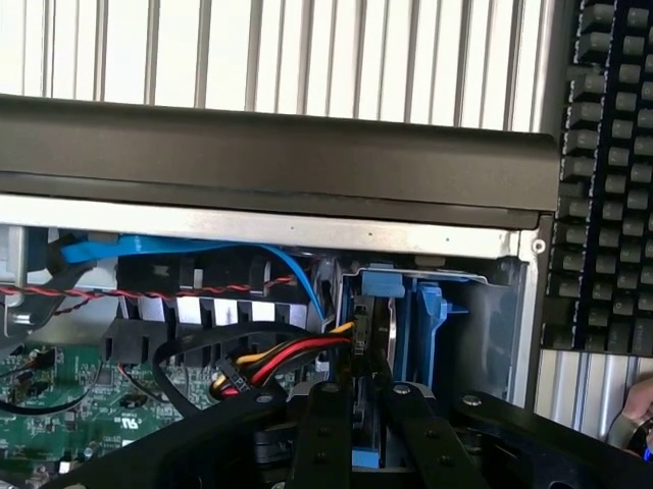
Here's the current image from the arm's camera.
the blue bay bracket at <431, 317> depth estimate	183 millimetres
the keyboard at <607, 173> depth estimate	286 millimetres
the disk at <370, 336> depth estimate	167 millimetres
